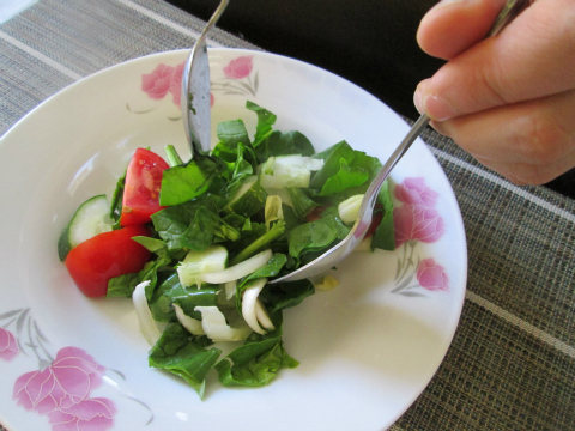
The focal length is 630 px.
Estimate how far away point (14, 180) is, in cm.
31.6
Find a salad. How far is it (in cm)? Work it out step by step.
Position in the image: (221, 243)
Endpoints: (89, 296), (379, 164)
Size in the image = sqrt((379 - 89)^2 + (296 - 164)^2) = 319 px
Actual size ≈ 15.7 cm
Distance from the camera = focal length * actual size / size in the image = 630 * 15.7 / 319 = 31.0 cm
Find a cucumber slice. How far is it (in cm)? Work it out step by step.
Position in the image: (85, 224)
Endpoints: (58, 254), (107, 198)
Size in the image = sqrt((107 - 58)^2 + (254 - 198)^2) = 74 px
Actual size ≈ 3.8 cm
Distance from the camera = focal length * actual size / size in the image = 630 * 3.8 / 74 = 32.4 cm
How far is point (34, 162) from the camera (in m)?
0.323
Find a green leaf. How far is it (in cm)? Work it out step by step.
Position in the image: (256, 359)
Endpoints: (222, 383), (282, 341)
Size in the image = sqrt((282 - 222)^2 + (383 - 341)^2) = 73 px
Actual size ≈ 3.3 cm
Distance from the camera = focal length * actual size / size in the image = 630 * 3.3 / 73 = 28.5 cm
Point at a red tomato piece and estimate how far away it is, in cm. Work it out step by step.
Position in the image: (107, 259)
Endpoints: (72, 278), (149, 234)
Size in the image = sqrt((149 - 72)^2 + (278 - 234)^2) = 89 px
Actual size ≈ 4.3 cm
Distance from the camera = focal length * actual size / size in the image = 630 * 4.3 / 89 = 30.4 cm
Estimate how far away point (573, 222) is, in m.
0.356
